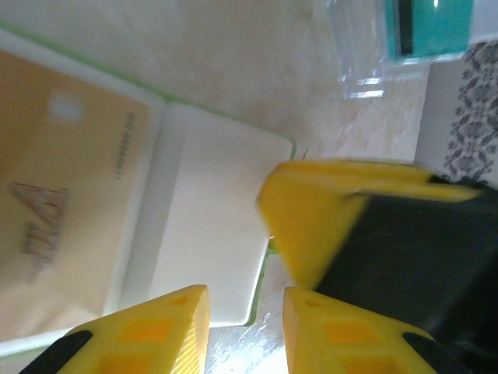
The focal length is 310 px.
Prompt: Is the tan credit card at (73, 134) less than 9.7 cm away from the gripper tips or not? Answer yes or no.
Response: yes

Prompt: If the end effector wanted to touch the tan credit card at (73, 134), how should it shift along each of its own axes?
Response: 5.6 cm to the left, 4.5 cm up and 2.6 cm forward

